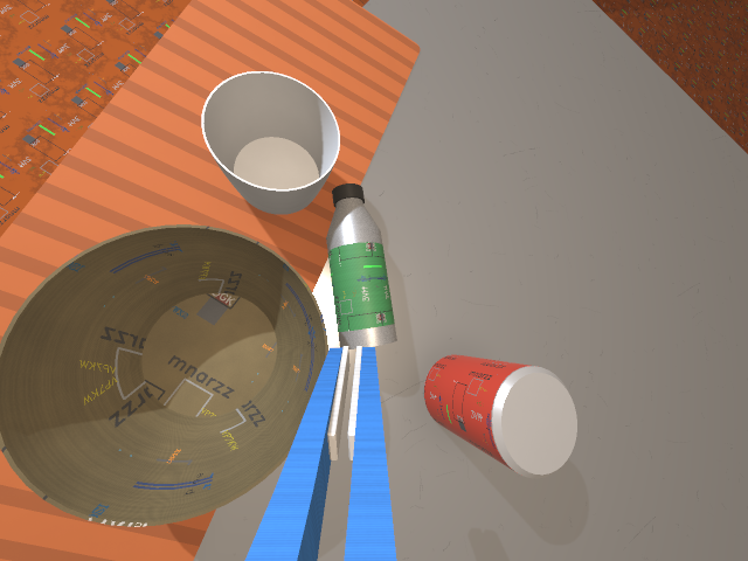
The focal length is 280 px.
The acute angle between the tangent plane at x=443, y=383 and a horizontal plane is 90°.
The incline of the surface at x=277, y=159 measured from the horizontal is 0°.
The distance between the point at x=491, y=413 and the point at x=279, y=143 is 302 mm.
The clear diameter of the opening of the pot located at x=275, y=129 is 97 mm.
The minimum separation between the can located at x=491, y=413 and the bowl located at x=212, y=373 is 111 mm.
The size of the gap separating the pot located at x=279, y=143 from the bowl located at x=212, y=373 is 39 mm.
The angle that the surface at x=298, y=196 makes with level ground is 84°.
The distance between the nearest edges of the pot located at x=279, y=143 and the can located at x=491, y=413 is 198 mm.
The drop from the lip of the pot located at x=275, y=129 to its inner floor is 66 mm.
